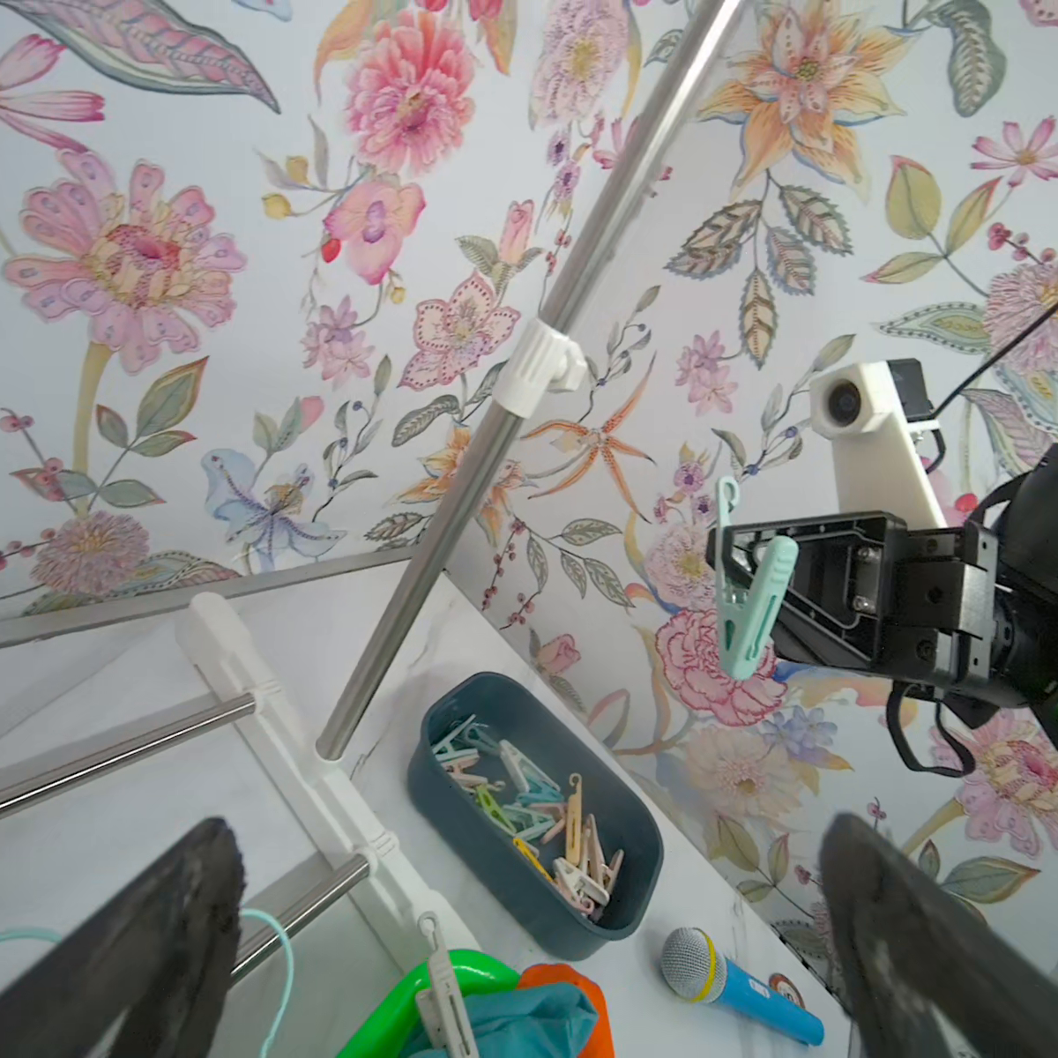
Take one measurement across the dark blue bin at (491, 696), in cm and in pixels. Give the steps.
Actual size ≈ 16.8 cm
Edges: (473, 873), (599, 757)
Size in pixels = √((599 - 473)² + (873 - 757)²) = 171 px
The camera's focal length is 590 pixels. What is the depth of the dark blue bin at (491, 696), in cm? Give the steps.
Depth = focal length × actual size / size in pixels = 590 × 16.8 / 171 = 58.0 cm
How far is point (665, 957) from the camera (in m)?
0.530
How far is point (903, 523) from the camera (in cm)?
25.9
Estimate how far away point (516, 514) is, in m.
0.881
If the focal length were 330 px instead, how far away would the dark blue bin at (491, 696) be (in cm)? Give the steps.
Depth = focal length × actual size / size in pixels = 330 × 16.8 / 171 = 32.4 cm
